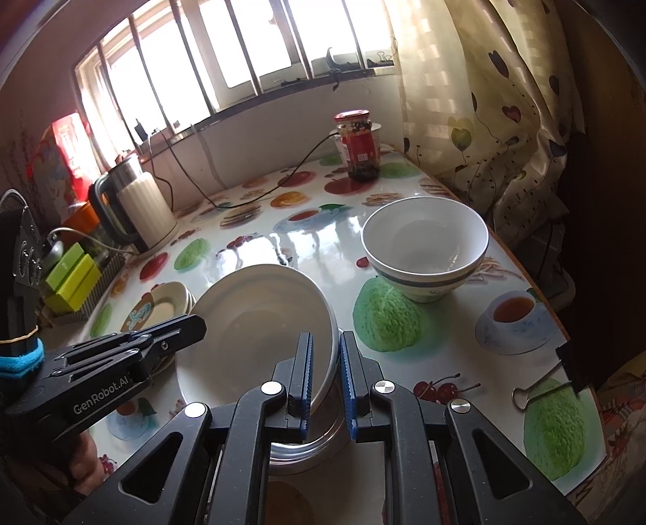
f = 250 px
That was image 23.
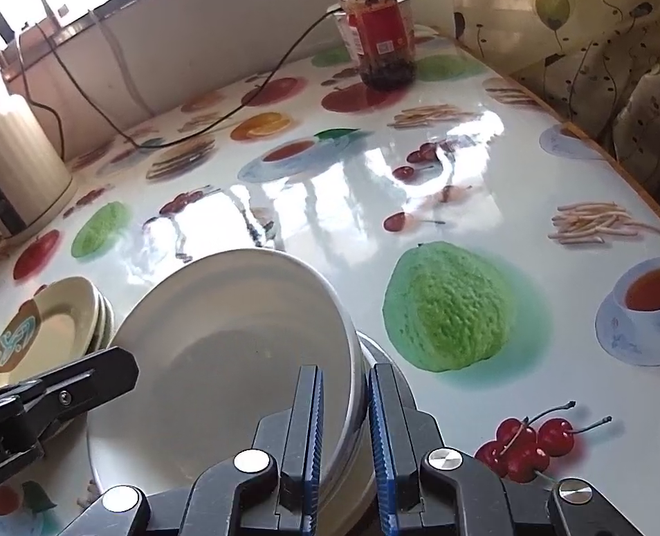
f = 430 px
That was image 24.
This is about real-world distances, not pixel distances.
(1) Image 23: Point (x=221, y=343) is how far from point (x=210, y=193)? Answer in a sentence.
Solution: The actual distance between point (x=210, y=193) and point (x=221, y=343) is close to 0.642 metres.
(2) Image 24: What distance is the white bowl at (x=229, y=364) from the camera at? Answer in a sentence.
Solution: The distance between the camera and the white bowl at (x=229, y=364) comes out to 0.161 metres.
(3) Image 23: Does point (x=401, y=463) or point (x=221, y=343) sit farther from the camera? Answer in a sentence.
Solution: Of point (x=401, y=463) and point (x=221, y=343), the more remote from the camera is point (x=221, y=343).
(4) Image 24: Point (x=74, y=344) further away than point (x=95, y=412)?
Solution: Yes
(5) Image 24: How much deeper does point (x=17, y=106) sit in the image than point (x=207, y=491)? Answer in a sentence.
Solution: Point (x=17, y=106) is more remote from the camera than point (x=207, y=491) by 0.366 metres.
